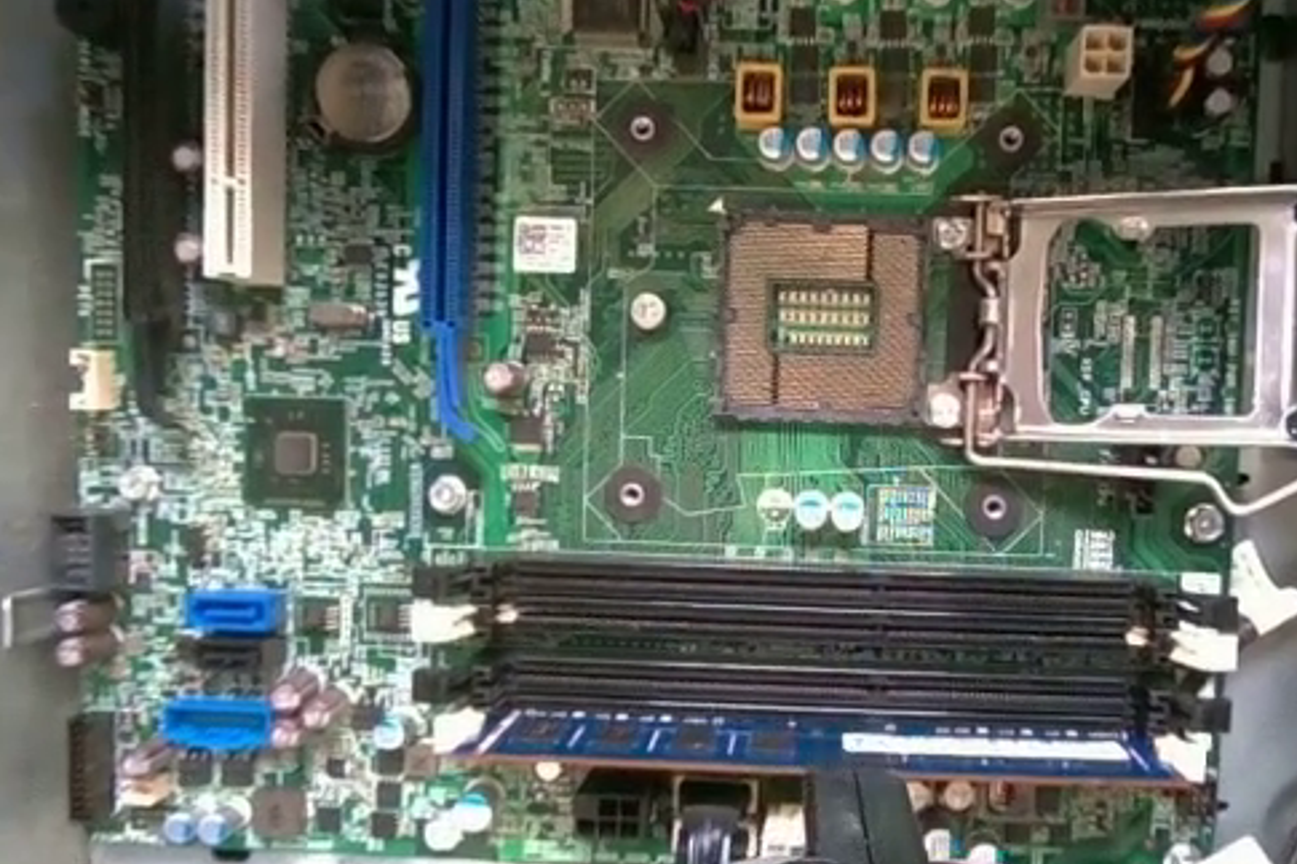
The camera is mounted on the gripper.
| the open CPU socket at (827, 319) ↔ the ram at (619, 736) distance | 0.093 m. |
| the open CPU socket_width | 0.040 m. |
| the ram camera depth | 0.207 m. |
